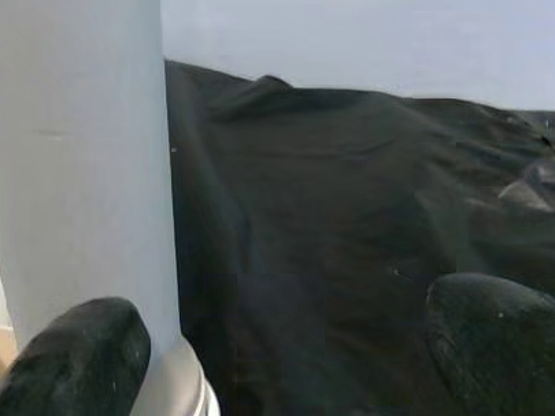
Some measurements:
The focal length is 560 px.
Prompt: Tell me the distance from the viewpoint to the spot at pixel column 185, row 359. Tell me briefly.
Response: Somewhere near 13.0 cm.

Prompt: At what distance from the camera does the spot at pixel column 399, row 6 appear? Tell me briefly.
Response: About 51.7 cm.

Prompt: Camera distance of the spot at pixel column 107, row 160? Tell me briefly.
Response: Somewhere near 10.4 cm.

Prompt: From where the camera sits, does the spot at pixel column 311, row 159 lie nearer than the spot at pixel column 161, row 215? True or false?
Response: false

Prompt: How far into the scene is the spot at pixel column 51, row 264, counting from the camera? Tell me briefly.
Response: 10.4 cm, roughly.

